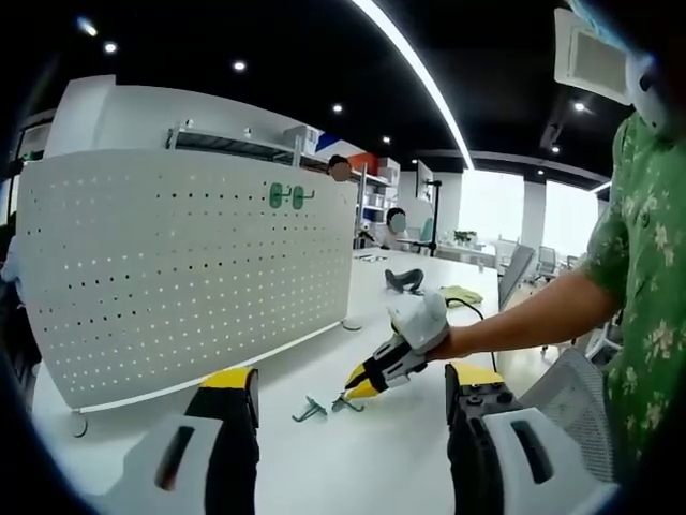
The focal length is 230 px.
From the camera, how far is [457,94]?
2220 millimetres

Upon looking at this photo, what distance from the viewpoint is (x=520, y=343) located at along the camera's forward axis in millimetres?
244

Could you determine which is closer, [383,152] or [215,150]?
[215,150]

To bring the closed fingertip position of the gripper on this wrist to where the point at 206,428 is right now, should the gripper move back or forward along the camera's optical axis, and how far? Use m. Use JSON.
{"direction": "back", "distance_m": 0.075}

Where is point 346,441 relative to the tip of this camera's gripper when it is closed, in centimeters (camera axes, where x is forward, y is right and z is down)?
(11.4, 0.0, 19.2)

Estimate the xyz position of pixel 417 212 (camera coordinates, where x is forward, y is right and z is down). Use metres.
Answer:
(5.274, 1.687, -1.218)

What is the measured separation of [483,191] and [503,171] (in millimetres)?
826

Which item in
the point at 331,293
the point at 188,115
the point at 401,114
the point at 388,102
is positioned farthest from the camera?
the point at 401,114

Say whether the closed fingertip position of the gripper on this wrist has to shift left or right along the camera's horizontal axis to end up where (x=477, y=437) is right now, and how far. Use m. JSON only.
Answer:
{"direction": "right", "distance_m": 0.044}

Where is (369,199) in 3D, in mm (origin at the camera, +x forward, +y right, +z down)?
(4115, 390, -1192)

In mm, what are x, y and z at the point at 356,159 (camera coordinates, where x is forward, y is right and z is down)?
(4425, 168, -2176)

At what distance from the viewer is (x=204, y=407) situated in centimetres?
6.1

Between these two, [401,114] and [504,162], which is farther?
[504,162]

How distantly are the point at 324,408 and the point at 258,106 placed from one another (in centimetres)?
350.9

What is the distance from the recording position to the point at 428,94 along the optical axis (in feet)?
7.898

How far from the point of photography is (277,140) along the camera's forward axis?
2.871 metres

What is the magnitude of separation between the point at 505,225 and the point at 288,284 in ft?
18.999

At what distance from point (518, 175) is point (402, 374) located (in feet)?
20.537

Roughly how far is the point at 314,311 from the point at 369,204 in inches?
150.66

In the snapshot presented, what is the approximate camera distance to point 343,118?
3.474 meters

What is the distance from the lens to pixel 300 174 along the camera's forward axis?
402 mm

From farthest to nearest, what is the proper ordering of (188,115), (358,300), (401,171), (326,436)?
1. (401,171)
2. (188,115)
3. (358,300)
4. (326,436)

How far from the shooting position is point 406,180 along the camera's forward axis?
17.983 feet

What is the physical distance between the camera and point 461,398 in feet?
0.233

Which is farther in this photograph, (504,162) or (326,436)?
(504,162)

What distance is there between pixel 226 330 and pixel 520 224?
6087 millimetres

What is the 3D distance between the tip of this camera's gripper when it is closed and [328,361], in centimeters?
34.4
